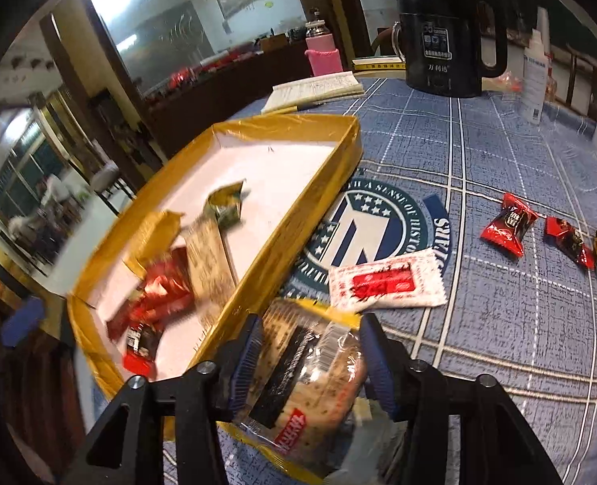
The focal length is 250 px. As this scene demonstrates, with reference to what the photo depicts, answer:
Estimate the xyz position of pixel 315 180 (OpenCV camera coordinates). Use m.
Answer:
(0.012, -0.044, 0.171)

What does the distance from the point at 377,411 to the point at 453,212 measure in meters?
0.16

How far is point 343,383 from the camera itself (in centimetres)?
10.6

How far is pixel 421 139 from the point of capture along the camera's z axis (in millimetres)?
245

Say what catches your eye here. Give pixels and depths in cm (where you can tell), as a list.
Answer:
- white sachet (387,281): 14.0 cm
- blue checked cloth (502,321): 11.0 cm
- clear cracker pack (307,381)

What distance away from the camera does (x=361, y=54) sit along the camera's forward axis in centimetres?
134.7

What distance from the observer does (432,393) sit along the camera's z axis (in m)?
0.06

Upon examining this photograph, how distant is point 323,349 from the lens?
120mm

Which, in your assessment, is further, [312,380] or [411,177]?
[411,177]

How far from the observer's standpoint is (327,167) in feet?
0.60

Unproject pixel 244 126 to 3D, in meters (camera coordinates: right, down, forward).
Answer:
(-0.075, -0.160, 0.306)

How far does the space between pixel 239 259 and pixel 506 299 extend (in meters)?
0.20

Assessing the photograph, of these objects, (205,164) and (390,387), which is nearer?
(390,387)

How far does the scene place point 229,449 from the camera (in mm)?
107

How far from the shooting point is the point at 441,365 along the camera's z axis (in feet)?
0.36

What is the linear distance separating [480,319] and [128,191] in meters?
2.92

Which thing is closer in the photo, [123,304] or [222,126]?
[123,304]

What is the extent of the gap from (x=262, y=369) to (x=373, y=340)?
0.07 m
